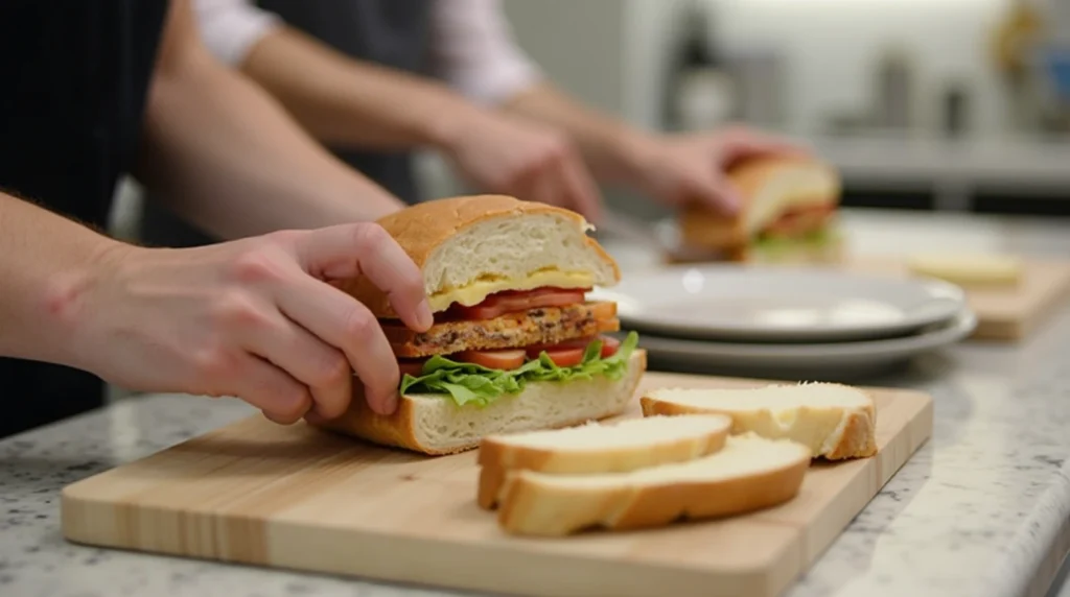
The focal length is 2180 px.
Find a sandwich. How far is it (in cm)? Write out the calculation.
Pixel: (497, 327)
Opposite edges: (356, 436), (600, 246)
Size in the image = √((600 - 356)² + (436 - 246)²) = 309 px
Physical size ≈ 14.5 cm
Distance from the camera = focal length · physical size / size in the image = 2180 · 14.5 / 309 = 102.3 cm
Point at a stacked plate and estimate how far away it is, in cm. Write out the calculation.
Pixel: (788, 319)
Opposite edges: (591, 296), (974, 326)
Size in the image = √((974 - 591)² + (326 - 296)²) = 384 px
Physical size ≈ 22.2 cm
Distance from the camera = focal length · physical size / size in the image = 2180 · 22.2 / 384 = 126.0 cm
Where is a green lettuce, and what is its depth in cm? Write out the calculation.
Pixel: (516, 379)
Opposite edges: (400, 390), (629, 356)
Size in the image = √((629 - 400)² + (390 - 356)²) = 232 px
Physical size ≈ 10.7 cm
Distance from the camera = focal length · physical size / size in the image = 2180 · 10.7 / 232 = 100.5 cm
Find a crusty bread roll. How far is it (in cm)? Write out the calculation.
Pixel: (493, 416)
Opposite edges: (326, 426), (634, 391)
Size in the image = √((634 - 326)² + (426 - 391)²) = 310 px
Physical size ≈ 14.5 cm
Distance from the camera = focal length · physical size / size in the image = 2180 · 14.5 / 310 = 102.0 cm
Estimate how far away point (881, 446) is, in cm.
97.8
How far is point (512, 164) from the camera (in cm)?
155.8
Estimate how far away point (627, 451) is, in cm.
87.9
